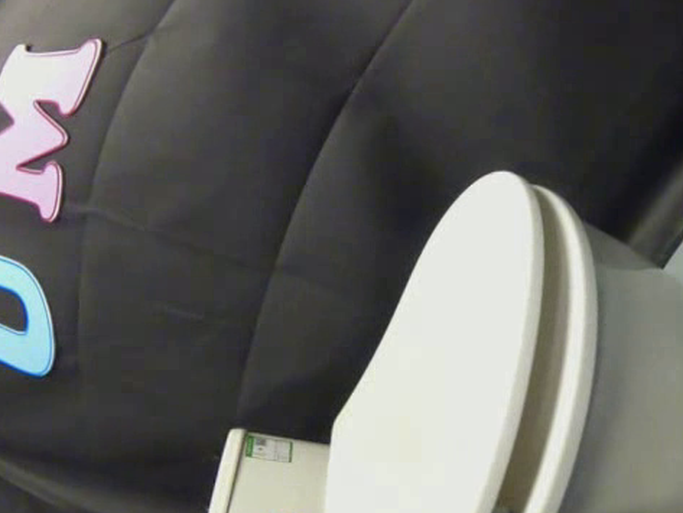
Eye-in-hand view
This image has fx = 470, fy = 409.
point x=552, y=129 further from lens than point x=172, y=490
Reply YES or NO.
NO
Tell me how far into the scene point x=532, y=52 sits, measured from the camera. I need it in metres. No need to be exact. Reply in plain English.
Roughly 0.67 m.
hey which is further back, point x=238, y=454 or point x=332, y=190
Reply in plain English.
Point x=332, y=190 is further.
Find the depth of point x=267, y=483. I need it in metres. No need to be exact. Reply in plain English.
Somewhere near 0.55 m.
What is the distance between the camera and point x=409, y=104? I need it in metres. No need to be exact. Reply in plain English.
That's 0.72 m.
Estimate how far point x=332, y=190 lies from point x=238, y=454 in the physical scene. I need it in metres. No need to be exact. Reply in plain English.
Looks like 0.49 m.
